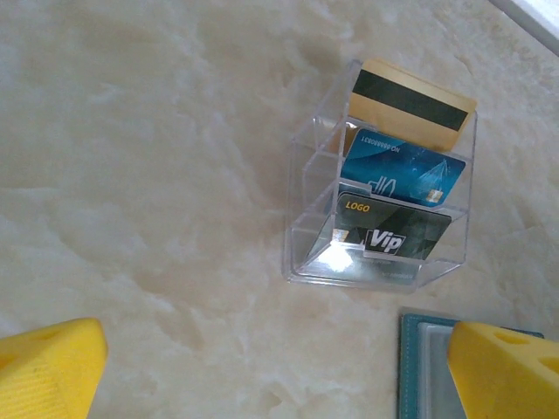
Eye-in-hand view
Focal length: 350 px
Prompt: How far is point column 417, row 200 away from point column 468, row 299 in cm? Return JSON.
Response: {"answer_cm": 11.4}

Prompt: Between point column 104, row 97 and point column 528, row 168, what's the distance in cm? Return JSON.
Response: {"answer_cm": 39.4}

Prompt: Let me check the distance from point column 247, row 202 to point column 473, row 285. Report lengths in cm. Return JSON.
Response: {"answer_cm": 20.4}

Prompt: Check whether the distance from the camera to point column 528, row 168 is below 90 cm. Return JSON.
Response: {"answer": true}

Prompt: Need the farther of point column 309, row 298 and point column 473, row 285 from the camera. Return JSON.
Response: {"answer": "point column 473, row 285"}

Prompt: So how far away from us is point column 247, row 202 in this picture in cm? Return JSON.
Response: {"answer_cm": 21.0}

